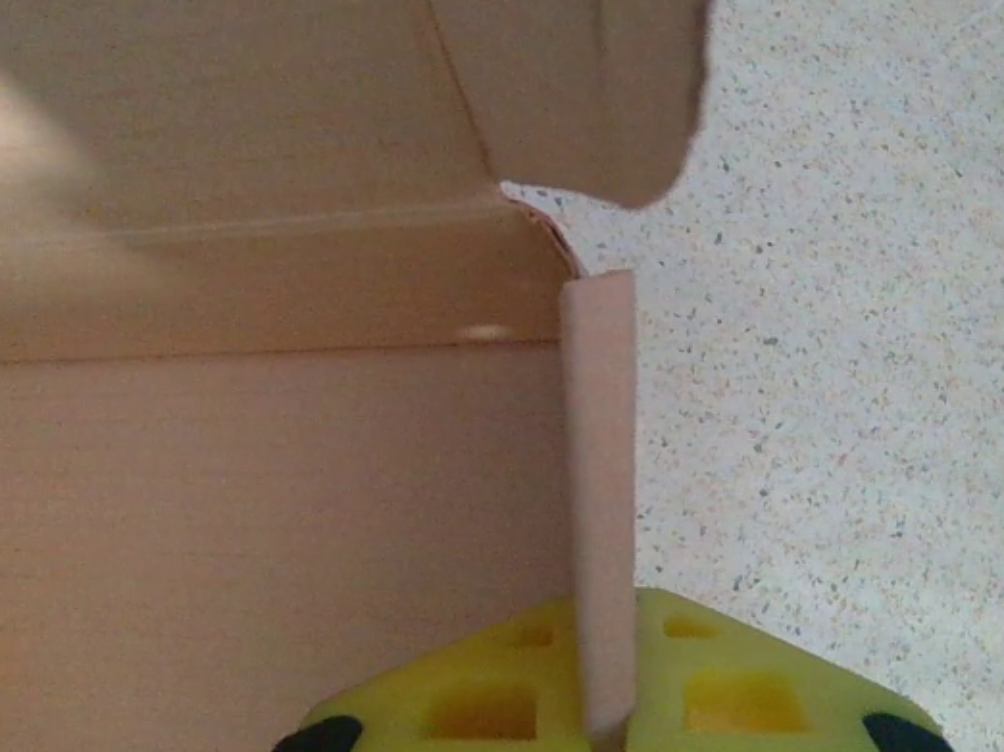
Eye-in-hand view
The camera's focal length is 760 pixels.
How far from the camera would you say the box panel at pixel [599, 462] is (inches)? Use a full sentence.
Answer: Relative to the camera, the box panel at pixel [599, 462] sits at a depth of 2.5 in.
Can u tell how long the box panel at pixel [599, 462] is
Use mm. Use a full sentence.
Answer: Based on the photo, the length of the box panel at pixel [599, 462] is estimated at 39 mm.
